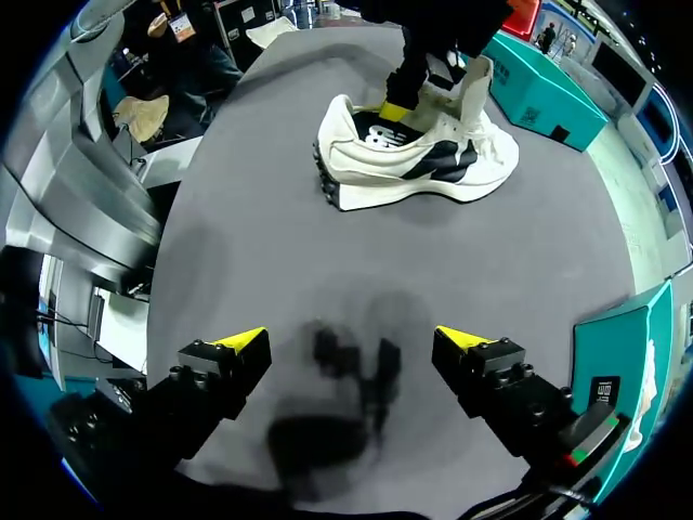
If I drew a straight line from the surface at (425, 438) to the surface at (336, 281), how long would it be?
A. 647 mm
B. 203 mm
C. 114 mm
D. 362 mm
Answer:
B. 203 mm
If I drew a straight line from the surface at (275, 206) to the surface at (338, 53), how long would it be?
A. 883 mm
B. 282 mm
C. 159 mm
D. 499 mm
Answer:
D. 499 mm
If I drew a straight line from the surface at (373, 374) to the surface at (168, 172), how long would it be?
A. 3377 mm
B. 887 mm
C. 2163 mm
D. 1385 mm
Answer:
B. 887 mm
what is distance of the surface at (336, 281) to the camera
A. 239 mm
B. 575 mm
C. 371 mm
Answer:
A. 239 mm
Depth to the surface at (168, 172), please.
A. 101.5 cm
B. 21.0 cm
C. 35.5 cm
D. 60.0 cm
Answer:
D. 60.0 cm
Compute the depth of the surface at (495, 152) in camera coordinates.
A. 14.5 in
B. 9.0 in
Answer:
B. 9.0 in
